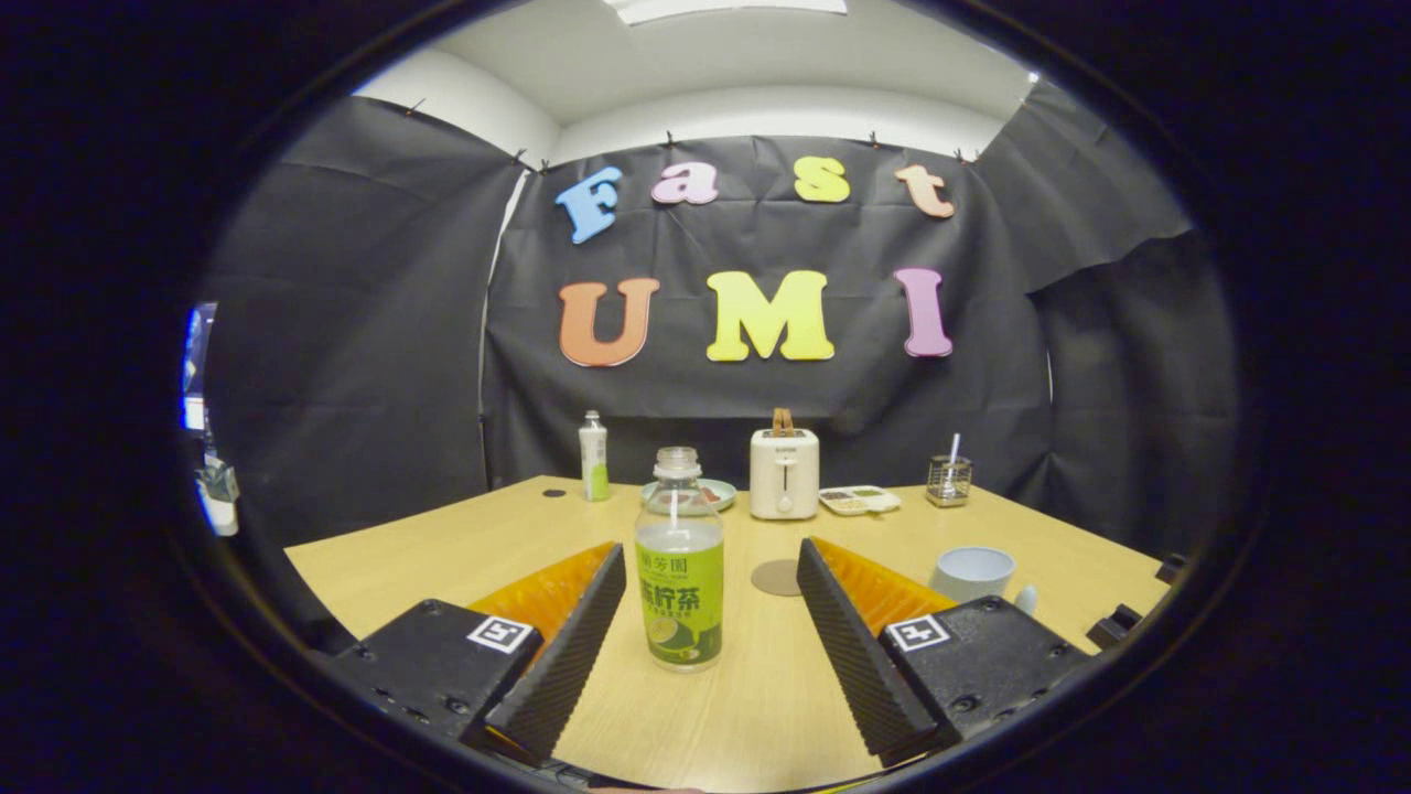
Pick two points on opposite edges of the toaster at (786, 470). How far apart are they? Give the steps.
Actual span: about 11.7 cm
Edge pixels: (750, 470), (818, 470)
Span in pixels = 818 - 750 = 68 px
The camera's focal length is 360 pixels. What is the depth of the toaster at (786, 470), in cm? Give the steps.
Depth = focal length * actual span / span in pixels = 360 * 11.7 / 68 = 61.9 cm
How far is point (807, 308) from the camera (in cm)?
89.9
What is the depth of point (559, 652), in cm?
6.3
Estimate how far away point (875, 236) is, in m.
0.877
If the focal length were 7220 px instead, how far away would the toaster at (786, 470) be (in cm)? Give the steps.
Depth = focal length * actual span / span in pixels = 7220 * 11.7 / 68 = 1242.3 cm
